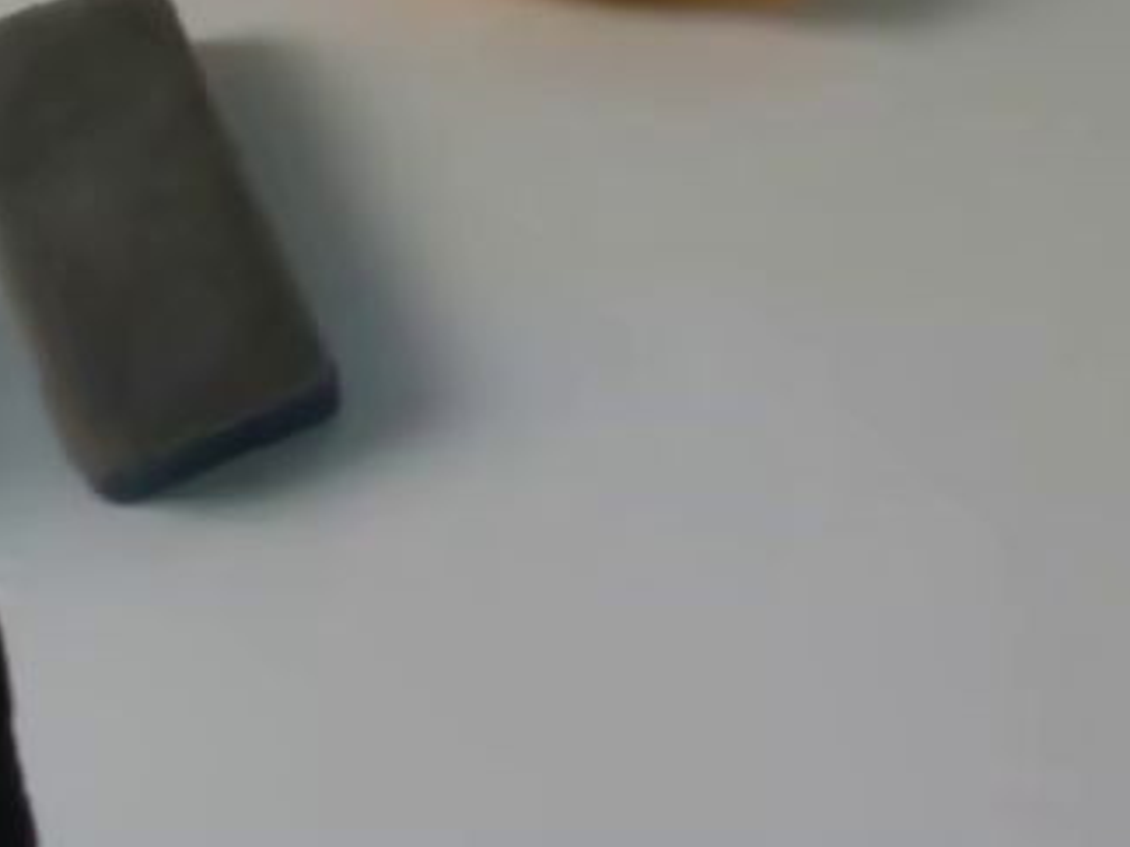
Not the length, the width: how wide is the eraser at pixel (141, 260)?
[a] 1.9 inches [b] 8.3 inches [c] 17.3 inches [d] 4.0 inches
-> a
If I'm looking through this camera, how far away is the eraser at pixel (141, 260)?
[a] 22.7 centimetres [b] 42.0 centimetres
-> b
